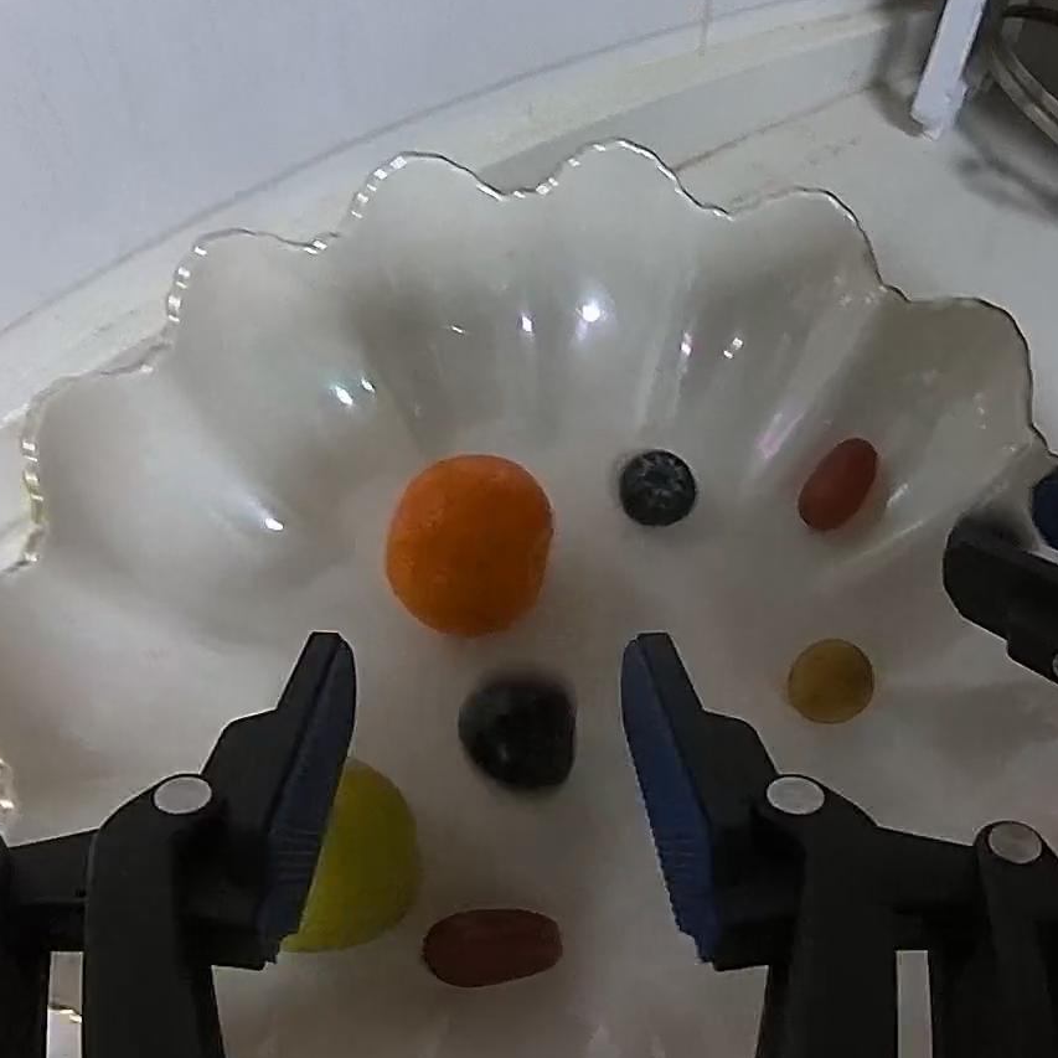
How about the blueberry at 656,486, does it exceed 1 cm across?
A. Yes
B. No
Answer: A.
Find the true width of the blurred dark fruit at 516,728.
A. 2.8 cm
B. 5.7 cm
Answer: A.
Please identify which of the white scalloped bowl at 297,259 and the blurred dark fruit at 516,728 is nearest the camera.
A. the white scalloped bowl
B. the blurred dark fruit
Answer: B.
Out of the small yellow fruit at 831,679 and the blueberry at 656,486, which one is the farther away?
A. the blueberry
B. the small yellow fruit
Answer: A.
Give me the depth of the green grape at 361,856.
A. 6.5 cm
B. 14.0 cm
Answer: B.
